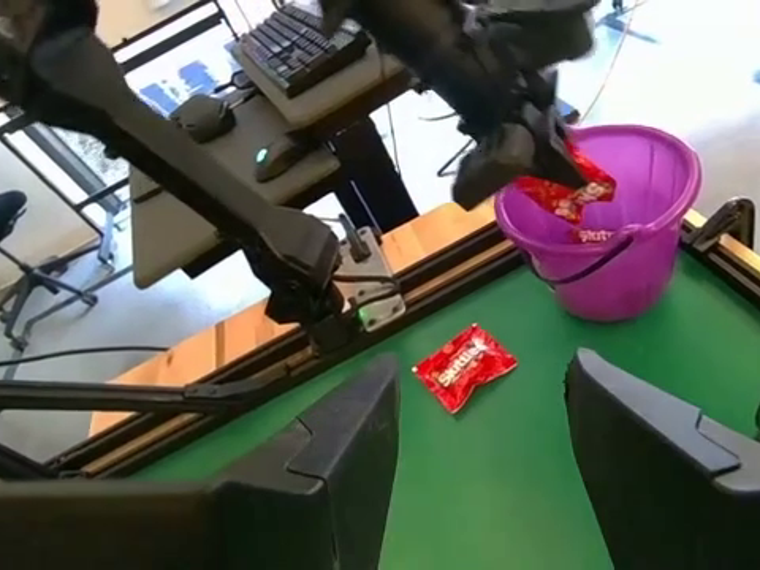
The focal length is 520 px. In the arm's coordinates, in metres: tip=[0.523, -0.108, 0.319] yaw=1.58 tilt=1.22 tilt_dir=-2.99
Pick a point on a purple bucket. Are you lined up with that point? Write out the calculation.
Purple bucket: pixel (608, 277)
Spot straight below the gripper: below the image
Offset right in the image ≈ 0.052 m
Offset up in the image ≈ 0.243 m
Image right, in the arm's axes = (cos(yaw), sin(yaw)) = (cos(1.58), sin(1.58)) = (-0.009, 1.000)
Image up, in the arm's axes = (-sin(yaw), cos(yaw)) = (-1.000, -0.009)
Move = offset right × image right + offset up × image up = 0.052 × (-0.009, 1.000) + 0.243 × (-1.000, -0.009) = (-0.243, 0.050) m
Target = tip + move = (0.523, -0.108) + (-0.243, 0.050) = (0.280, -0.058) m
Distance to move = √((-0.243)² + 0.050²) = 0.248 m
Lined up (within 0.02 m)? 0.248 ≥ 0.02, so no
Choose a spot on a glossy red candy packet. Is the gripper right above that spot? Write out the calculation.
Glossy red candy packet: pixel (471, 361)
Spot straight below the gripper: below the image
Offset right in the image ≈ -0.090 m
Offset up in the image ≈ 0.257 m
Image right, in the arm's axes = (cos(yaw), sin(yaw)) = (cos(1.58), sin(1.58)) = (-0.009, 1.000)
Image up, in the arm's axes = (-sin(yaw), cos(yaw)) = (-1.000, -0.009)
Move = offset right × image right + offset up × image up = -0.090 × (-0.009, 1.000) + 0.257 × (-1.000, -0.009) = (-0.256, -0.092) m
Target = tip + move = (0.523, -0.108) + (-0.256, -0.092) = (0.267, -0.200) m
Distance to move = √((-0.256)² + (-0.092)²) = 0.272 m
Lined up (within 0.02 m)? 0.272 ≥ 0.02, so no
